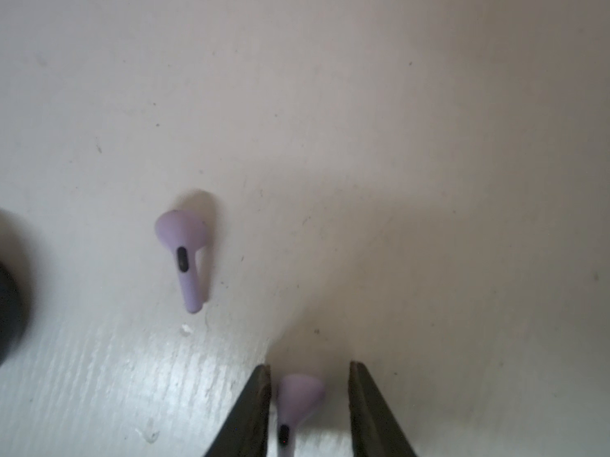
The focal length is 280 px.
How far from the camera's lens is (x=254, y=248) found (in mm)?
98

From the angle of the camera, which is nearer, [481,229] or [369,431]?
[369,431]

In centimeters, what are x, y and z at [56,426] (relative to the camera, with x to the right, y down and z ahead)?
(-8.9, 6.6, 10.1)

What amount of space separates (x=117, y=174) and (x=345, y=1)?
0.096m

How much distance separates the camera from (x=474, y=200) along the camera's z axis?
0.094m

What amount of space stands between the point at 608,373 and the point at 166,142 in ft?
0.556

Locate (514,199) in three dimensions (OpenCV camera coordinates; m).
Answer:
(0.072, -0.009, 0.094)

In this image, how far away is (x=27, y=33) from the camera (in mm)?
96

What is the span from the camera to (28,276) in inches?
3.90

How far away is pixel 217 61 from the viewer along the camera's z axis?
9.4 cm

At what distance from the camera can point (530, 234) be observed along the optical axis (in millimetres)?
94

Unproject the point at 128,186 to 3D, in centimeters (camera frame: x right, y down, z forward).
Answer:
(-6.1, -1.4, 9.6)

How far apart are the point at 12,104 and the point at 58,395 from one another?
0.318 feet

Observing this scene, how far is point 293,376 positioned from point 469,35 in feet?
0.415

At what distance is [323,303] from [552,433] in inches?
3.55

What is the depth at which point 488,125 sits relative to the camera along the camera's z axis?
9.3cm

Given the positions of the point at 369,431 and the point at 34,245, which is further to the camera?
the point at 34,245

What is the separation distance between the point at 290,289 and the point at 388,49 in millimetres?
85

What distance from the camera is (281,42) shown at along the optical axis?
94 millimetres

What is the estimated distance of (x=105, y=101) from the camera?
0.096 metres

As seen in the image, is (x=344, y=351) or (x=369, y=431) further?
(x=344, y=351)
